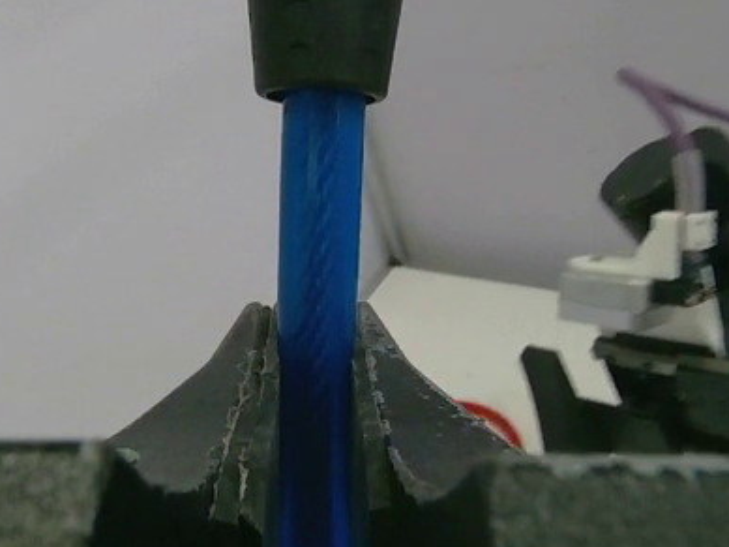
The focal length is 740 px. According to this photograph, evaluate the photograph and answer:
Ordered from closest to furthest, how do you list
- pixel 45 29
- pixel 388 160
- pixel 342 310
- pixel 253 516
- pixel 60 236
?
pixel 253 516
pixel 342 310
pixel 45 29
pixel 60 236
pixel 388 160

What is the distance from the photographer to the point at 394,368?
0.348ft

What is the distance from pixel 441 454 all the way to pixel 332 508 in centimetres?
4.4

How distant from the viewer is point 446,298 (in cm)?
99.4

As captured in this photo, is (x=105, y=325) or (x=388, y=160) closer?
(x=105, y=325)

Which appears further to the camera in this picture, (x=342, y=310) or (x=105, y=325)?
(x=105, y=325)

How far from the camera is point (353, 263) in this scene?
110mm

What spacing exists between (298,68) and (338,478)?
61mm

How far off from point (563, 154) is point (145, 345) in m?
0.526

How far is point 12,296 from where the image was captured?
0.666 meters

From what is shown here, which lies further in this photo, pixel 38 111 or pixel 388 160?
pixel 388 160

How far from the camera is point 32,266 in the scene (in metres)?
0.679

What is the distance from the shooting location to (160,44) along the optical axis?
29.86 inches

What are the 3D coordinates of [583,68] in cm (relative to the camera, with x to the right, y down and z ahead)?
(23.4, -22.0, 78.8)

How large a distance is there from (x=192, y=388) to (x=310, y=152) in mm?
36

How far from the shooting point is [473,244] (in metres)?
1.044

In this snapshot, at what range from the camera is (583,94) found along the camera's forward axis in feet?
2.654

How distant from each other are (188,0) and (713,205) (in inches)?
23.74

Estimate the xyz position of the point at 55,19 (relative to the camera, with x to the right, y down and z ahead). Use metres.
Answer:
(-0.291, -0.239, 0.661)

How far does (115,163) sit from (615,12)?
52.7cm

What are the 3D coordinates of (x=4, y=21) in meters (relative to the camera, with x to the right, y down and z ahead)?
(-0.321, -0.225, 0.622)

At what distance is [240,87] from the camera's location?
85.6 centimetres

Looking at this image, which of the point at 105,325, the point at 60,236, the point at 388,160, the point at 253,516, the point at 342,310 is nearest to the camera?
the point at 253,516
